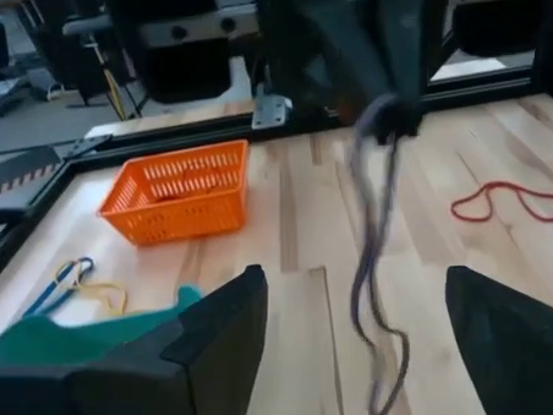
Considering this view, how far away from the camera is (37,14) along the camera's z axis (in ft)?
11.922

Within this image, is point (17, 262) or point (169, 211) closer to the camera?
point (169, 211)

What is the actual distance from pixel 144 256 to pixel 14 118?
13.664 feet

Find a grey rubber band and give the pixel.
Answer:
(374, 247)

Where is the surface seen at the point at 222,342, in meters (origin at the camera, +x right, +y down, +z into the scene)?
(-0.010, 0.024, 0.073)

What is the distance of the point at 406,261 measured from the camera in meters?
0.352

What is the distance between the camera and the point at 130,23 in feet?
0.527

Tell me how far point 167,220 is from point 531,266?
13.88 inches

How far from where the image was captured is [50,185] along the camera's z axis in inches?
23.20

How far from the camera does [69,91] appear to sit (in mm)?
4011

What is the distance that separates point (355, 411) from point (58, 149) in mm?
3276

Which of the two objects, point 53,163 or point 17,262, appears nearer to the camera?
point 17,262

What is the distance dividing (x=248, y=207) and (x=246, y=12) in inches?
12.79

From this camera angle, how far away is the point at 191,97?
0.606ft

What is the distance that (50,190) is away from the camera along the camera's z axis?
0.584 meters

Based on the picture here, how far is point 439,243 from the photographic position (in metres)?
0.361

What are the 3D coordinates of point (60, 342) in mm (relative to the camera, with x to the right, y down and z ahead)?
(-167, 105, 326)
